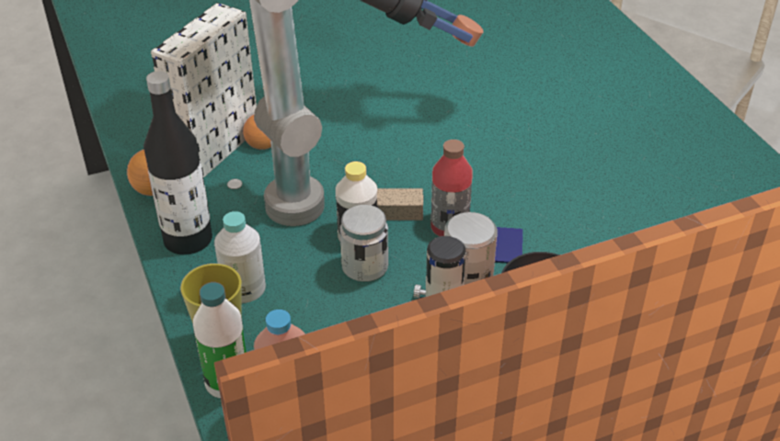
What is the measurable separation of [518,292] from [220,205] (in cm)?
93.4

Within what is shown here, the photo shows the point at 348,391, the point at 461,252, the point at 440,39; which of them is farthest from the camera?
the point at 440,39

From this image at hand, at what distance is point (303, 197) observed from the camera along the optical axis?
1616 mm

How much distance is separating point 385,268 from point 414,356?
729 mm

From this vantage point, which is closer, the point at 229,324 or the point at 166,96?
the point at 229,324

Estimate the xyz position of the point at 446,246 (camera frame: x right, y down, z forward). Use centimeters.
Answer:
(7.7, 3.5, 140.0)

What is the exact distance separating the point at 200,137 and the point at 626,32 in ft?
2.909

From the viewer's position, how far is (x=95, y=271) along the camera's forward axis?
2.640 metres

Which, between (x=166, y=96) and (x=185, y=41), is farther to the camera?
(x=185, y=41)

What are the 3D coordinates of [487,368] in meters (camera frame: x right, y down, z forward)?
(0.081, 0.124, 0.864)

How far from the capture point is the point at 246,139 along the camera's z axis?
5.729 ft

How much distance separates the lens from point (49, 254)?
2.685 meters

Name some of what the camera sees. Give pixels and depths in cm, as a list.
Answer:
- jar (364, 243): 148.0 cm

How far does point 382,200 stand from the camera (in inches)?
63.89

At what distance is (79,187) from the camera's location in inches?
113.44

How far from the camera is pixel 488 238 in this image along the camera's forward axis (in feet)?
4.744

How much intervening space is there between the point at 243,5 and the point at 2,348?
1023 millimetres

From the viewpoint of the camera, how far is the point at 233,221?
1433mm
